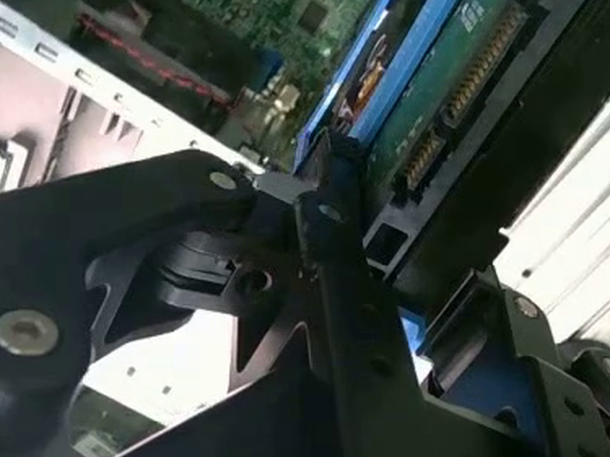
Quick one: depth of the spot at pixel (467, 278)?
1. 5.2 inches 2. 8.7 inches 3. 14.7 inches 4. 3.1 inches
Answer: 1
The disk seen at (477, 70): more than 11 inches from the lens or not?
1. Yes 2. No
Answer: 2
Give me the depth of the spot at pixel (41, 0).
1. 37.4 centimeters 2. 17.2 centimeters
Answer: 1
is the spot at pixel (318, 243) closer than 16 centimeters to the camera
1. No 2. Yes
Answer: 2
